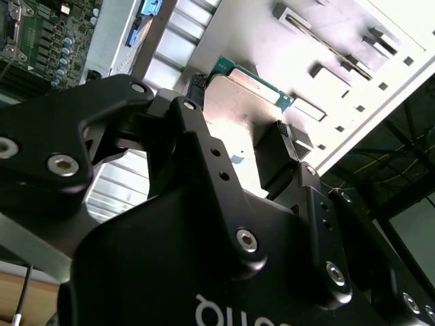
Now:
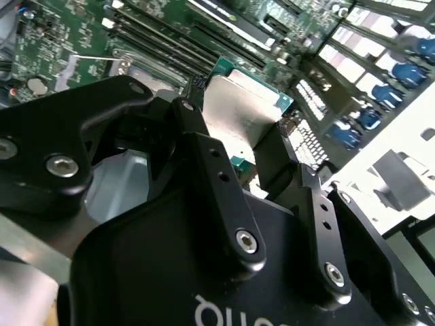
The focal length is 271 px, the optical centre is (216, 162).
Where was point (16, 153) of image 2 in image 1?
on the gripper
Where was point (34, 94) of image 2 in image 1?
out of view
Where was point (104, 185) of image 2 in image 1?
out of view
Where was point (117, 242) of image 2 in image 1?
on the gripper
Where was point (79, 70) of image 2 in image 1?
out of view
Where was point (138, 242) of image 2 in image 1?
on the gripper
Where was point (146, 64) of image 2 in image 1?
out of view
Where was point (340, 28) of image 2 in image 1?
out of view
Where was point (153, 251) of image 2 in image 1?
on the gripper
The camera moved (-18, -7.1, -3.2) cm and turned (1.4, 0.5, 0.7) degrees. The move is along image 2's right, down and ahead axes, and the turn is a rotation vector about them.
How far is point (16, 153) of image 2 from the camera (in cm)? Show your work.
Same point in image 1: it moves with the camera, so can't triangulate
Depth ~ 6.0 cm
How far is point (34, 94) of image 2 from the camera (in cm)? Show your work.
Same point in image 1: out of view, so can't triangulate
Depth ~ 31.0 cm
